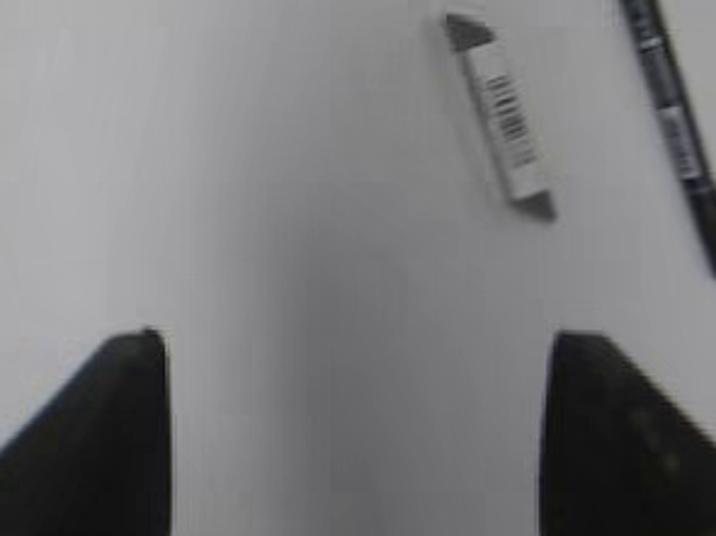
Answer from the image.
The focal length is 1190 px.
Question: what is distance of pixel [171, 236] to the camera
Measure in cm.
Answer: Approx. 33.9cm

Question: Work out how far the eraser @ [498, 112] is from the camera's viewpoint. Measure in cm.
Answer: Approx. 33.1cm

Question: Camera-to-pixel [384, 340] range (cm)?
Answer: Approx. 35.0cm

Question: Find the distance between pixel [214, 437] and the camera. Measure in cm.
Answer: Approx. 34.8cm

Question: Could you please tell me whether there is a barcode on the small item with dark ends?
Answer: Yes, there is a barcode on its white middle part.

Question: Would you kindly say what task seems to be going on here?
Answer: A gripper seems to be positioned over a pale surface, possibly to pick up one of the small items lying on it.

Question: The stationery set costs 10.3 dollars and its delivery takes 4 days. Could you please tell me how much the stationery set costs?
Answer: The stationery set costs 10.3 dollars.

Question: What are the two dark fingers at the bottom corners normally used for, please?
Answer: They are normally used for gripping and holding objects.

